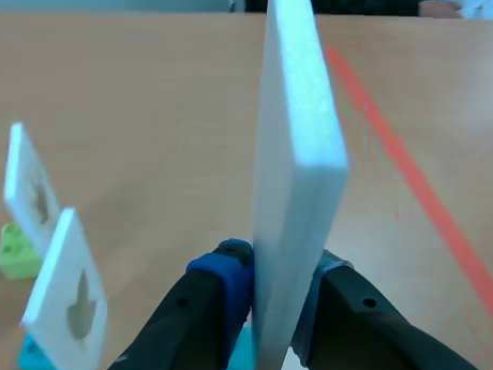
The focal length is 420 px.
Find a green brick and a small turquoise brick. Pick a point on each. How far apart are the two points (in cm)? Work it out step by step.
Green brick: at (18, 260), depth ≈ 26.6 cm
Small turquoise brick: at (32, 361), depth ≈ 23.0 cm
Difference in the image plane ≈ 6.0 cm
Depth difference = 26.6 - 23.0 = 3.6 cm
Straight-line distance = √(difference in the image plane² + depth difference²) = √(6.0² + 3.6²) = 7.0 cm
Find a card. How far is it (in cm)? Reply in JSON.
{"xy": [66, 311], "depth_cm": 19.4}
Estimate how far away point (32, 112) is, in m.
0.385
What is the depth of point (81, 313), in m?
0.215
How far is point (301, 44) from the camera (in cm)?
7.2
